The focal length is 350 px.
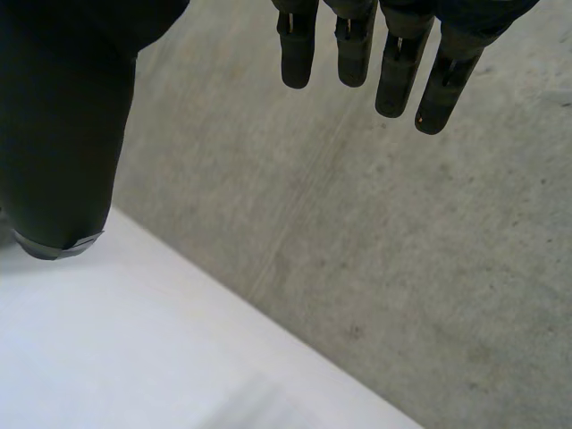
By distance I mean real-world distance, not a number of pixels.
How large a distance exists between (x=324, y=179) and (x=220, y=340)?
341 mm

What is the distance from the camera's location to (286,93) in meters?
0.706

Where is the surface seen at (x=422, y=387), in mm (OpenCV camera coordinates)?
(238, 300, 595)

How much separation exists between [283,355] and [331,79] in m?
0.507

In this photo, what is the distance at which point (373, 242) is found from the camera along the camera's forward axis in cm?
63.4

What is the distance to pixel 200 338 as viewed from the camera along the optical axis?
0.508 metres

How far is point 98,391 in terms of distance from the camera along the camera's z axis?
34.1cm

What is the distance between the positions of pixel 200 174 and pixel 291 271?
291 millimetres

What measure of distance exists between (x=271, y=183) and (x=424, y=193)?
289 millimetres

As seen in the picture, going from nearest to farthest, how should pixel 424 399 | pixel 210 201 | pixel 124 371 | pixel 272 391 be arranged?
pixel 124 371 → pixel 272 391 → pixel 424 399 → pixel 210 201

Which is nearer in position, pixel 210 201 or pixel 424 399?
pixel 424 399

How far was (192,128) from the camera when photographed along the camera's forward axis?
2.568ft

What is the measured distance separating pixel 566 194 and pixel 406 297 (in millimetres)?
291

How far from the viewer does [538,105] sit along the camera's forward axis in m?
0.550

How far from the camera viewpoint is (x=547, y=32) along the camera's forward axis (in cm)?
54.9

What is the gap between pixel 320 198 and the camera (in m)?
0.673

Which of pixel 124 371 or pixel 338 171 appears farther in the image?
pixel 338 171

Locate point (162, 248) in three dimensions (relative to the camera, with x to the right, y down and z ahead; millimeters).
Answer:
(-261, 81, 762)

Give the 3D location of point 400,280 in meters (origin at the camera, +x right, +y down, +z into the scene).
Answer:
(0.206, 0.120, 0.615)

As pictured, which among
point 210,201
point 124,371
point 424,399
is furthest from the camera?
point 210,201

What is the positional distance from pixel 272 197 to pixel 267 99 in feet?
0.663

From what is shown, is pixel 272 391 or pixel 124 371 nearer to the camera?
pixel 124 371

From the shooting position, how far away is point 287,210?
2.283 feet
